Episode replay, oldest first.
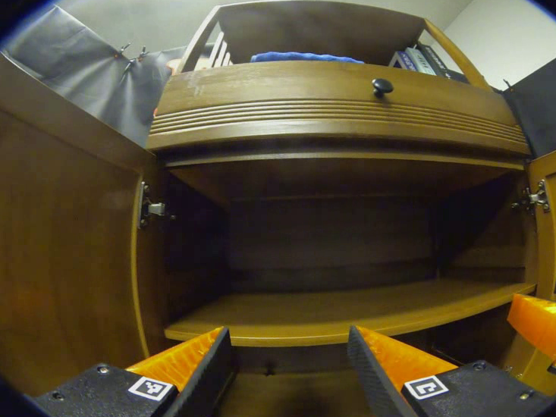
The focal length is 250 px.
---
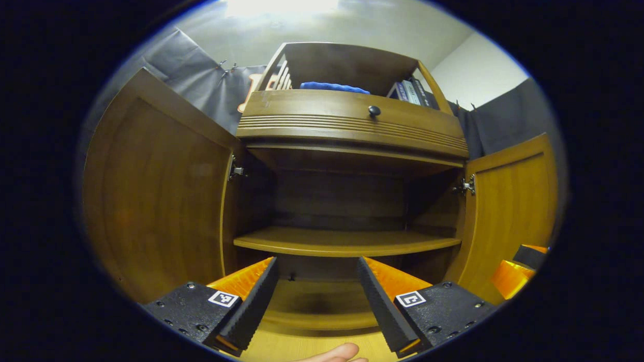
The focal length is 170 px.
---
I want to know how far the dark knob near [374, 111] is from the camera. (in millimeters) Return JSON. {"result_mm": 283}
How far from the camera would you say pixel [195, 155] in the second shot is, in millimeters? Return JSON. {"result_mm": 176}
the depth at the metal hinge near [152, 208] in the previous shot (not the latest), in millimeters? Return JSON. {"result_mm": 223}
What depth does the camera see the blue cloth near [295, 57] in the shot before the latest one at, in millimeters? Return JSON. {"result_mm": 289}
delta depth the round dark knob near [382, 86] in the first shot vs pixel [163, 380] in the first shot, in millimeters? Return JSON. {"result_mm": 151}
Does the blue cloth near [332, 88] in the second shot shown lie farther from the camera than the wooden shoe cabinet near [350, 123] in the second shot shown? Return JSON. {"result": true}
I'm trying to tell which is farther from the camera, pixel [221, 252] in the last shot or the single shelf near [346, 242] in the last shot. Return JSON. {"result": "single shelf near [346, 242] in the last shot"}
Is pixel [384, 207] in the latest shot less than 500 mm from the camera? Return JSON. {"result": false}
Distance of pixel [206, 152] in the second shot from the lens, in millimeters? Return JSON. {"result_mm": 198}
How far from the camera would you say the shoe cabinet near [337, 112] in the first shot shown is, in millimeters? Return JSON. {"result_mm": 231}
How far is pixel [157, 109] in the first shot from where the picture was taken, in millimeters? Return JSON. {"result_mm": 249}
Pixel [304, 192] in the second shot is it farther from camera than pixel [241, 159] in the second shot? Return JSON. {"result": true}
